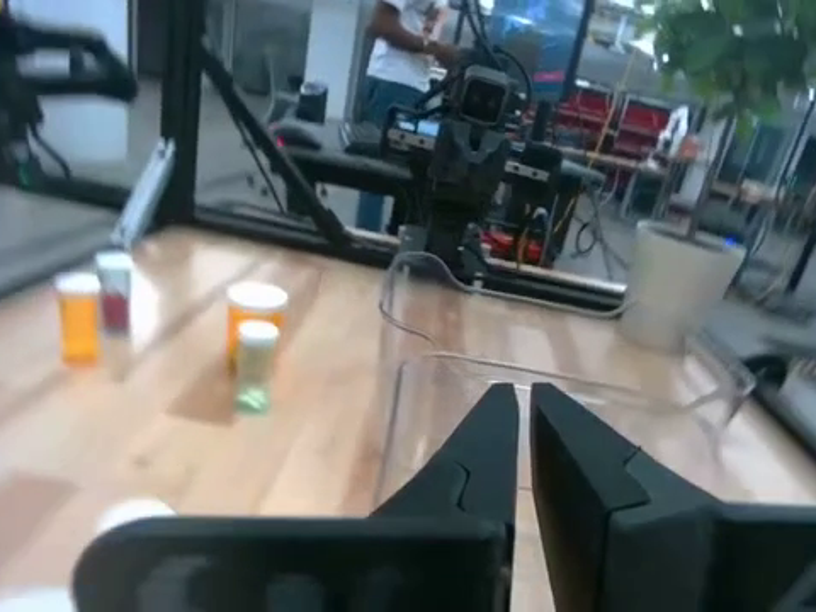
the round white cap at 259,334 ahead of fingertips along the tool axis (inches):
10
the round white cap at 259,334 L/R of the jaws:
left
